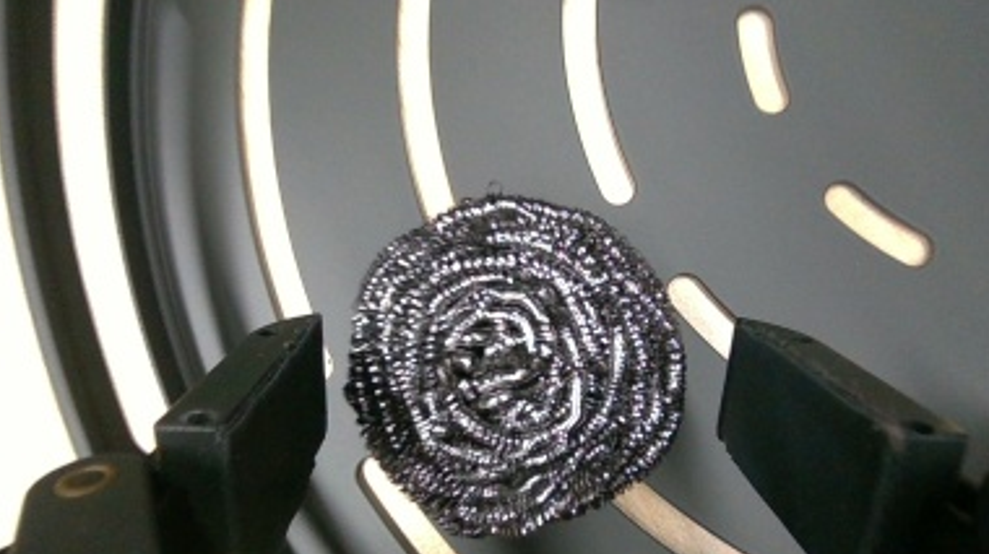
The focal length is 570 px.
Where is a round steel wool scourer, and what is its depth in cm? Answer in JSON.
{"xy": [516, 383], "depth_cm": 9.1}
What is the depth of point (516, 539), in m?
0.126
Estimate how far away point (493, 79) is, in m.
0.137
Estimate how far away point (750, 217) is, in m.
0.130
